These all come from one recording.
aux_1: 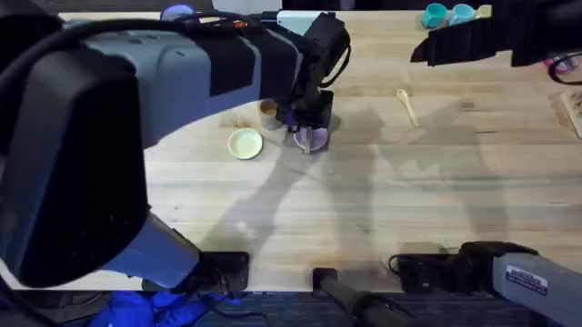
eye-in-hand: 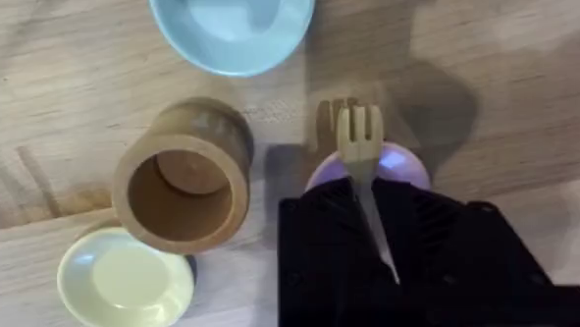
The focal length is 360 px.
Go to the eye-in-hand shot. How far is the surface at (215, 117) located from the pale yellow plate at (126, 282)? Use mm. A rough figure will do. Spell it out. one hundred twenty-five millimetres
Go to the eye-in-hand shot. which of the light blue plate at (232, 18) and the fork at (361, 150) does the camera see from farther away the fork
